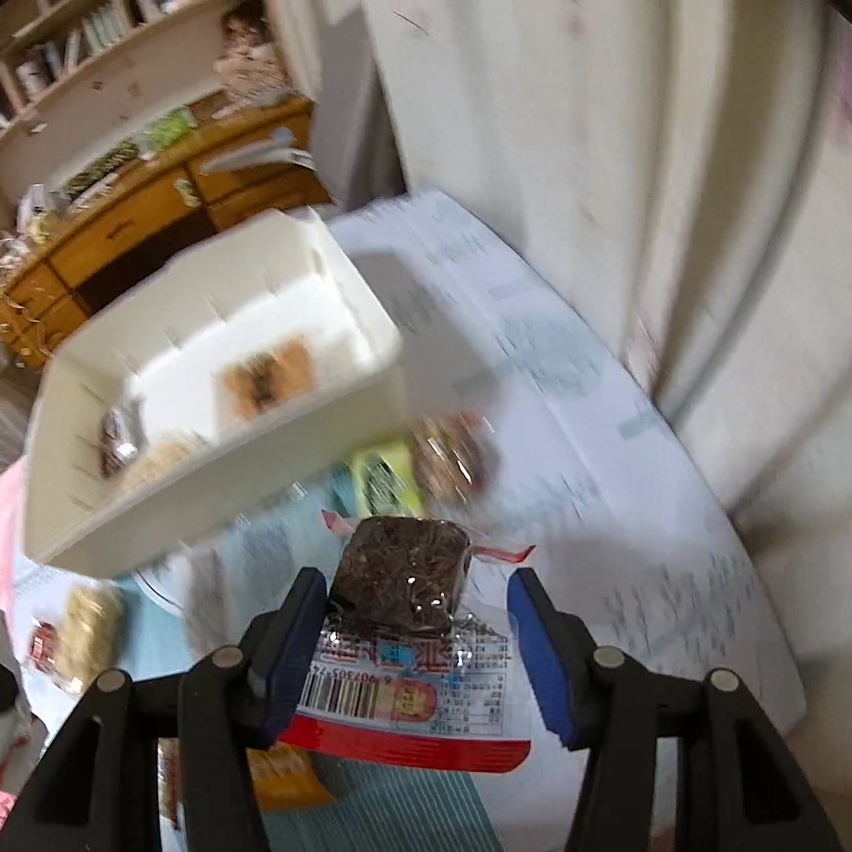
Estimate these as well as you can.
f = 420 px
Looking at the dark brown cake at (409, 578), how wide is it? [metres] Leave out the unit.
0.037
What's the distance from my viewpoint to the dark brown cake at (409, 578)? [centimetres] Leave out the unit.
11.2
